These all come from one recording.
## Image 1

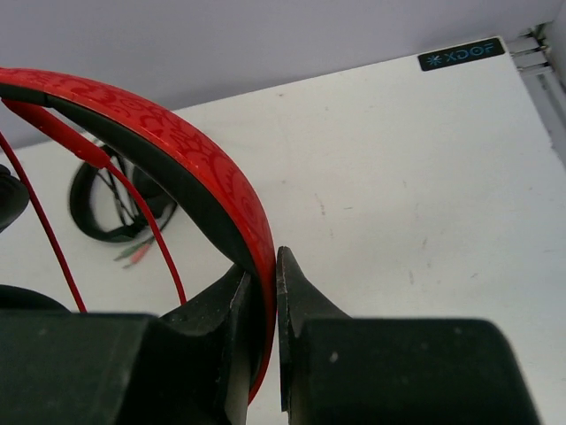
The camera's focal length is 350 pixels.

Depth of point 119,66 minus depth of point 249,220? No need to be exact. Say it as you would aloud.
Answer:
four hundred nine millimetres
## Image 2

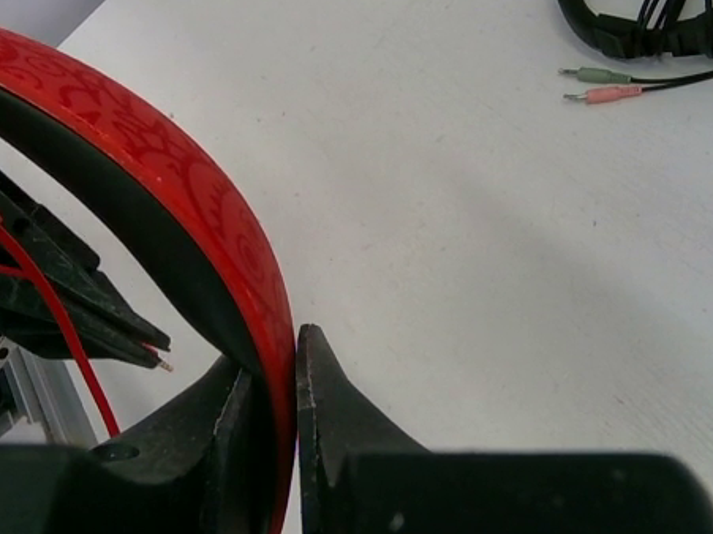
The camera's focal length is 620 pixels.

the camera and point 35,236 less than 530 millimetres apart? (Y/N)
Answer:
Y
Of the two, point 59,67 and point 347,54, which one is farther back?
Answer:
point 347,54
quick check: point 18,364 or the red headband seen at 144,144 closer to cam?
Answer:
the red headband seen at 144,144
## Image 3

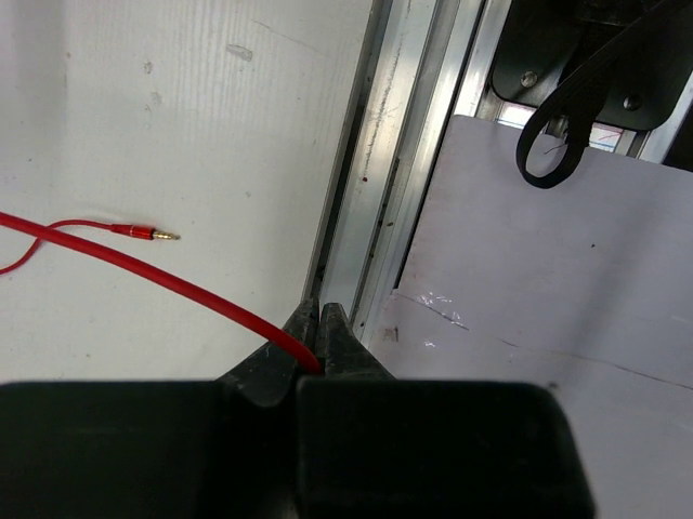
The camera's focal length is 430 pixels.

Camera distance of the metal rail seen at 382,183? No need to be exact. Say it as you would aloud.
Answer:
two hundred eight millimetres
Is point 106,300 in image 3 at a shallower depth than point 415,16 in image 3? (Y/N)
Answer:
N
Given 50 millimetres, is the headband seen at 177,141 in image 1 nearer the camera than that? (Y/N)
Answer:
N
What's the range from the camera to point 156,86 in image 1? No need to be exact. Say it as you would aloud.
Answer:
five hundred fifty-five millimetres
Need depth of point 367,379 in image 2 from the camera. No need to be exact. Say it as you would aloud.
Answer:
four hundred nine millimetres
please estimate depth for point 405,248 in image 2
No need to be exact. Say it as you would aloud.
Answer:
four hundred thirty-eight millimetres
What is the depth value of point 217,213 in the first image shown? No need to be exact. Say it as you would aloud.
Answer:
one hundred four millimetres
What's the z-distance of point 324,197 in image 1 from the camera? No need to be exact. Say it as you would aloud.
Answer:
four hundred fifty millimetres
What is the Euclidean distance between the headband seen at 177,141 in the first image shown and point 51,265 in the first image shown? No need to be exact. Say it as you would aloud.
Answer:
five hundred thirty-six millimetres
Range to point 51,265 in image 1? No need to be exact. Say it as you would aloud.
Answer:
five hundred twenty millimetres
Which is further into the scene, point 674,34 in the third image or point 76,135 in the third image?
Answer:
point 76,135 in the third image
